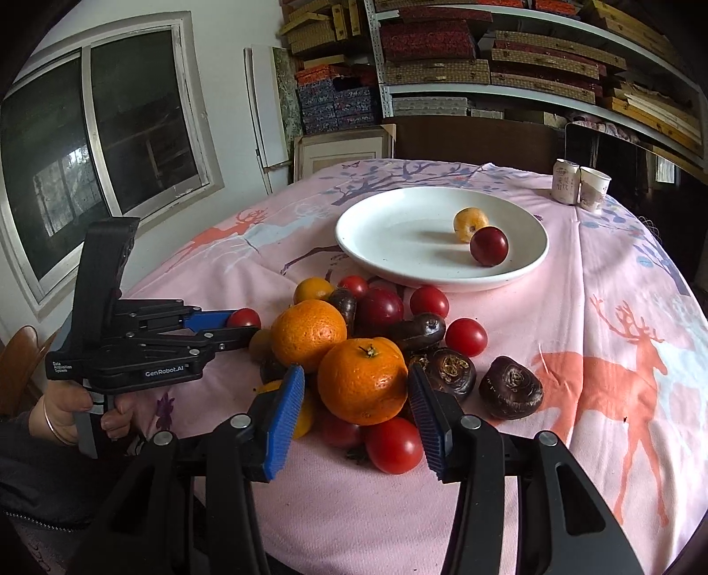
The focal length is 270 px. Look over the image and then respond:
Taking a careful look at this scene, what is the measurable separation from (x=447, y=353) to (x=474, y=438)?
10.6 centimetres

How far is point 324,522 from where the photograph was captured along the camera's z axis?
0.332ft

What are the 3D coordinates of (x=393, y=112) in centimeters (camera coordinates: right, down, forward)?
(20.2, -102.4, 120.4)

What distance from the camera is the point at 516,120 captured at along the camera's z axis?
96.5cm

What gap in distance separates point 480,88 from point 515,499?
4.766ft

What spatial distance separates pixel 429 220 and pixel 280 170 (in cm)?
149.7

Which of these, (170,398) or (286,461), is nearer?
(286,461)

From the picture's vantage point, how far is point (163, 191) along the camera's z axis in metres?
1.054

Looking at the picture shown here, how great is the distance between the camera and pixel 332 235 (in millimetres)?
380

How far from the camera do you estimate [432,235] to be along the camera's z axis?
333mm

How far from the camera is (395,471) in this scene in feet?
0.383

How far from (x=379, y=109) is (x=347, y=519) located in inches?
65.34

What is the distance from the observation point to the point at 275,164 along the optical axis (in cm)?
149.2

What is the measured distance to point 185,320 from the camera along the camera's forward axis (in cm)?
20.5

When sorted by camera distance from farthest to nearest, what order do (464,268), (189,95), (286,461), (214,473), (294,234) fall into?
(189,95)
(294,234)
(464,268)
(286,461)
(214,473)

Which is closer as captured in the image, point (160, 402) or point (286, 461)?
point (286, 461)

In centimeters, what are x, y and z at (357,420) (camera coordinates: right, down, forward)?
(0.1, 5.4, 11.6)

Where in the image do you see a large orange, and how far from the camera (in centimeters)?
(363, 381), 11.3 centimeters
